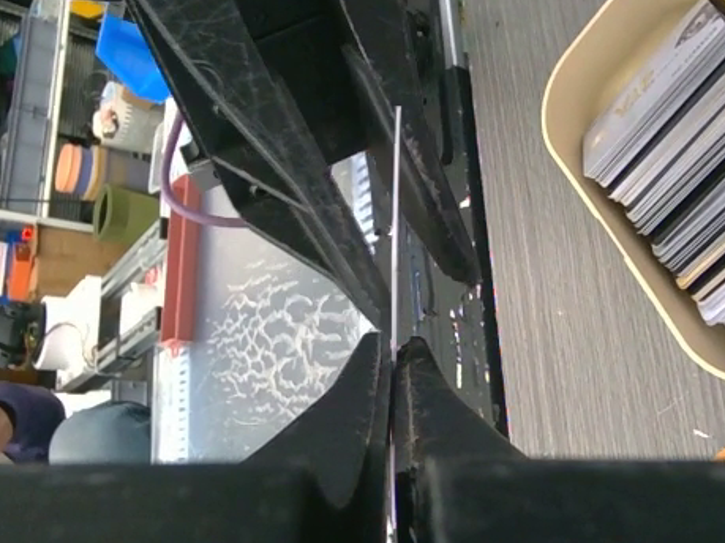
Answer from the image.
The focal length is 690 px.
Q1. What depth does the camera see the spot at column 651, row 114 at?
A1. approximately 287 mm

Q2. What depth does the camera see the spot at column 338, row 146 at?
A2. approximately 198 mm

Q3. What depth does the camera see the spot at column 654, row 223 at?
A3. approximately 286 mm

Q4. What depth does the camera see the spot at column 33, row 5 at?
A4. approximately 3790 mm

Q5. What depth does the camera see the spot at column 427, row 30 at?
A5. approximately 488 mm

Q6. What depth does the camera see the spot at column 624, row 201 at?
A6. approximately 300 mm

